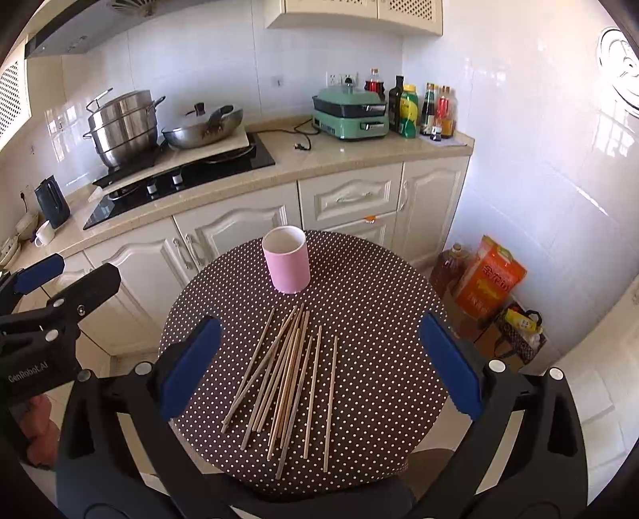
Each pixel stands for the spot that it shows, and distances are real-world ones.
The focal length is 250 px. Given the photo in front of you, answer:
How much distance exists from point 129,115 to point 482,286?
1.60 metres

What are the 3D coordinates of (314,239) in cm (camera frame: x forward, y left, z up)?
(60.2, 1.6, 1.8)

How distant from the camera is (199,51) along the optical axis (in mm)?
740

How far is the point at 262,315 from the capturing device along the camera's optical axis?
446 millimetres

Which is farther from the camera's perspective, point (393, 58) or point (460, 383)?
point (393, 58)

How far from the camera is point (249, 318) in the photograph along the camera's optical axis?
441mm

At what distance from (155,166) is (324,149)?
1.972ft

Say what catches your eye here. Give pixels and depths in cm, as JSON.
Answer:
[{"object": "round tabletop", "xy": [380, 280], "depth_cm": 49.9}, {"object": "pink cup", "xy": [286, 264], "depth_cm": 43.2}, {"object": "wooden chopsticks", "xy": [288, 375], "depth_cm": 34.7}]

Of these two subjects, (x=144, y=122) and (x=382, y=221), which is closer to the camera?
(x=144, y=122)

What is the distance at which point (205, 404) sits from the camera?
0.31m

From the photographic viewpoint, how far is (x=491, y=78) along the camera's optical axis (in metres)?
0.64

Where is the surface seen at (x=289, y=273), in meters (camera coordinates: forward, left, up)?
(0.448, 0.058, -0.049)

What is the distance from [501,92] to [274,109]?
1043mm

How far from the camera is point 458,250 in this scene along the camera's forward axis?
1.07 meters

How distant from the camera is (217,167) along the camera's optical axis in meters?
0.77

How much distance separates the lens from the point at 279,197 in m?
0.75

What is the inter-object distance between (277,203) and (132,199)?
1.777 ft

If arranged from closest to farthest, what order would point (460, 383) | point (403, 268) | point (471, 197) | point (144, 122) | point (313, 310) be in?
point (460, 383)
point (313, 310)
point (403, 268)
point (144, 122)
point (471, 197)
